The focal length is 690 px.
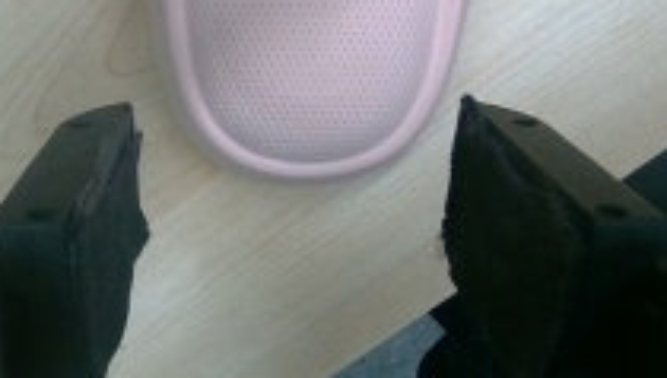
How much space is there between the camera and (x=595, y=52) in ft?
0.75

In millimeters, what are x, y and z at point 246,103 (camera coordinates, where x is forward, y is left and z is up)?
(215, 28, 27)

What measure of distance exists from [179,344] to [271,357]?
0.107 feet

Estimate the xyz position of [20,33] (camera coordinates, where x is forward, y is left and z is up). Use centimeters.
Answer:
(19.8, 9.5, 4.7)

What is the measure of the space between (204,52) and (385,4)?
0.06 metres

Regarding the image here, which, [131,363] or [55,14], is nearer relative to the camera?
[55,14]

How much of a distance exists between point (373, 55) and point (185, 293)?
10.0cm

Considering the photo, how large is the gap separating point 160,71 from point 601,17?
0.14 m

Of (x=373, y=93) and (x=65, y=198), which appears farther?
(x=373, y=93)

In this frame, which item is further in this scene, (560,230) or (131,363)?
(131,363)

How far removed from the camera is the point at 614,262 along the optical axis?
0.266ft

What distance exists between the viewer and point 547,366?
86mm

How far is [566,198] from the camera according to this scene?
8.6 cm

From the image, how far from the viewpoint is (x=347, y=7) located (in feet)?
0.69

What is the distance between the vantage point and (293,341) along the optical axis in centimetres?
24.2

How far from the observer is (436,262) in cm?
24.1

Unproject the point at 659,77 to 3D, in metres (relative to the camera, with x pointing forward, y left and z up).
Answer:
(0.234, -0.103, 0.036)

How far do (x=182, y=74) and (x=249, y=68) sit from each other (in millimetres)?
21

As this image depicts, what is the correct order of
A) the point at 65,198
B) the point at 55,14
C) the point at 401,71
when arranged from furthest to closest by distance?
1. the point at 401,71
2. the point at 55,14
3. the point at 65,198

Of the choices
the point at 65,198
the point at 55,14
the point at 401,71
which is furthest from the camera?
the point at 401,71

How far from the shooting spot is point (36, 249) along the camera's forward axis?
74mm

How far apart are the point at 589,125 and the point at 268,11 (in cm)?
11.1

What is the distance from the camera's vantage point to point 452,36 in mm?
219
